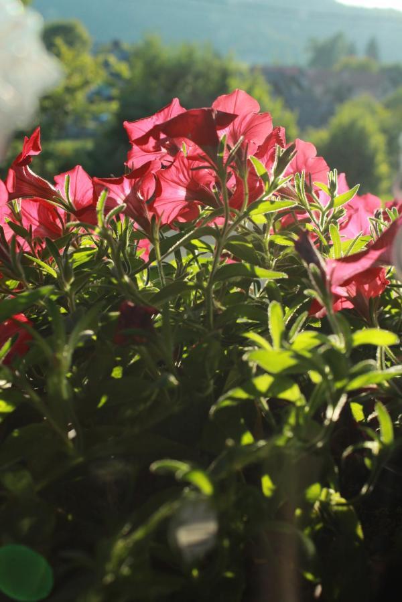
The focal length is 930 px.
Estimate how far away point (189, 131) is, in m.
0.48
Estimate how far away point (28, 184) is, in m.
0.55
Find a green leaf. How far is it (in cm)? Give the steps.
Pixel: (261, 392)
Edges: (212, 406), (298, 386)
Size in the image = √((298 − 212)² + (406 − 386)²) = 88 px
Actual size ≈ 4.1 cm
Depth = focal length × actual size / size in the image = 930 × 4.1 / 88 = 43.3 cm
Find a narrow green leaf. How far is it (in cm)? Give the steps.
Pixel: (246, 272)
Edges: (216, 271), (287, 274)
Size in the image = √((287 − 216)² + (274 − 271)²) = 71 px
Actual size ≈ 3.8 cm
Depth = focal length × actual size / size in the image = 930 × 3.8 / 71 = 49.8 cm
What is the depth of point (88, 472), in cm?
43.8
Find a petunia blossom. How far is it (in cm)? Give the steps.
Pixel: (25, 175)
Edges: (25, 136), (29, 196)
Size in the image = √((29 − 25)² + (196 − 136)²) = 60 px
Actual size ≈ 3.6 cm
Depth = focal length × actual size / size in the image = 930 × 3.6 / 60 = 55.8 cm
